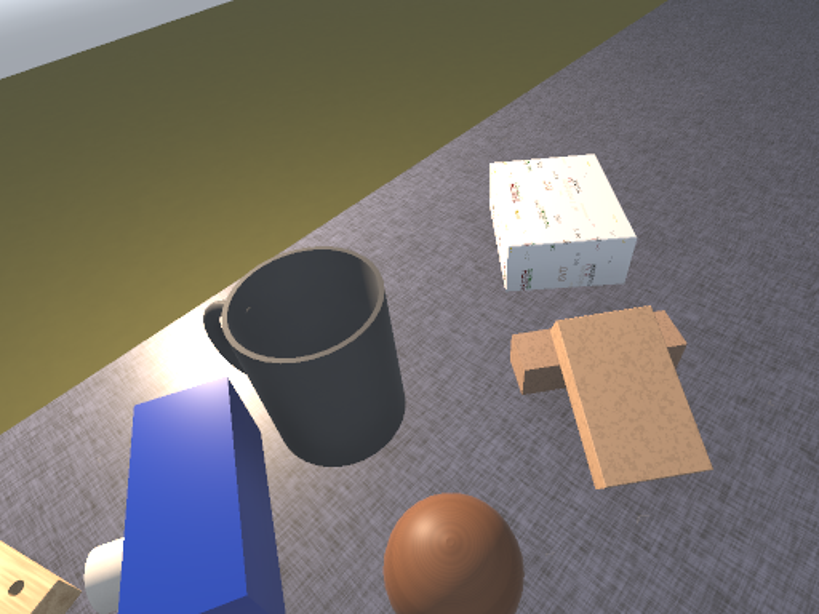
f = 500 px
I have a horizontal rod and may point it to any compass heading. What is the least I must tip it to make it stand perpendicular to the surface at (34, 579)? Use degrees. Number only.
90

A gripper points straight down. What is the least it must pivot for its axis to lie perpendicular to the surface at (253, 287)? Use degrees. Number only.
89

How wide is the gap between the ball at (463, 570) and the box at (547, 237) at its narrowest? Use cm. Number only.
19

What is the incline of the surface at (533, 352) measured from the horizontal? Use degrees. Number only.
0

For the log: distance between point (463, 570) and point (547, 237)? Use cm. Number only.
25

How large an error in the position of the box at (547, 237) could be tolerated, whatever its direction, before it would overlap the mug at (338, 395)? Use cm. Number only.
12

